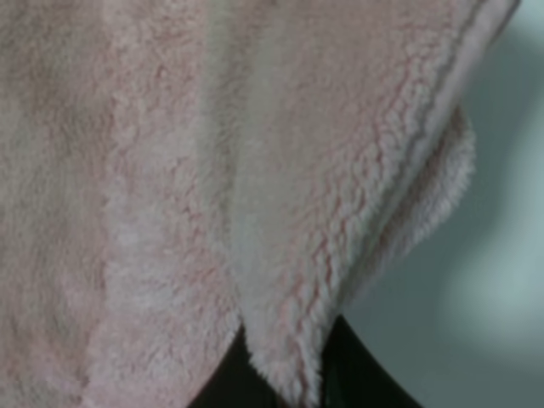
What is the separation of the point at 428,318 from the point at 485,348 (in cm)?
2.5

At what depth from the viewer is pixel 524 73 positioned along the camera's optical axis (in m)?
0.186

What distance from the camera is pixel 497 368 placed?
0.649ft

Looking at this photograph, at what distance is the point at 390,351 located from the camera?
0.196 meters

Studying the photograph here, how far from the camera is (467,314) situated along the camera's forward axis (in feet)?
0.640

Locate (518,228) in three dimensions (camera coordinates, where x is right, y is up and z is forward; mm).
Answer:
(90, -8, 192)

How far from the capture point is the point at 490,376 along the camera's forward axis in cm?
19.8

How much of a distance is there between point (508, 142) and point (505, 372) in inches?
3.42

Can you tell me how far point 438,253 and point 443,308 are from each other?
0.068 feet

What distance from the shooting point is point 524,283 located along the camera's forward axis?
0.637 ft

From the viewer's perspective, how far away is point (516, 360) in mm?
198

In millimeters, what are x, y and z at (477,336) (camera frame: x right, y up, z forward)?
(76, -49, 196)

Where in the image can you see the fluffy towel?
(255, 171)

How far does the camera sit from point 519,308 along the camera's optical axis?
0.640ft

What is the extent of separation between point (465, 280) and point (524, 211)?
33 millimetres
